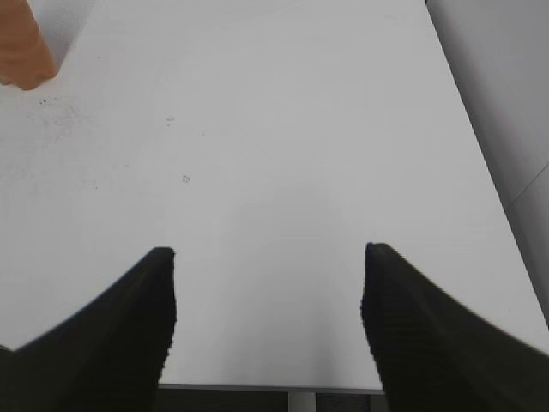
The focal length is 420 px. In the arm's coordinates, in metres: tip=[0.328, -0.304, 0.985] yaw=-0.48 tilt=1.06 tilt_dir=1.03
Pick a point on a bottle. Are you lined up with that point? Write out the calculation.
Bottle: at (27, 64)
Going straight down, the gripper lands at: (232, 411)
Error right in the picture ≈ -0.229 m
Error up in the picture ≈ 0.324 m
Picture right, in the arm's axes = (cos(yaw), sin(yaw)) = (cos(-0.48), sin(-0.48)) = (0.887, -0.462)
Picture up, in the arm's axes = (-sin(yaw), cos(yaw)) = (0.462, 0.887)
Move = error right × picture right + error up × picture up = -0.229 × (0.887, -0.462) + 0.324 × (0.462, 0.887) = (-0.053, 0.393) m
Goal = tip + move = (0.328, -0.304) + (-0.053, 0.393) = (0.275, 0.089) m
Length of the move = √((-0.053)² + 0.393²) = 0.397 m
Lined up (within 0.02 m)? 0.397 ≥ 0.02, so no
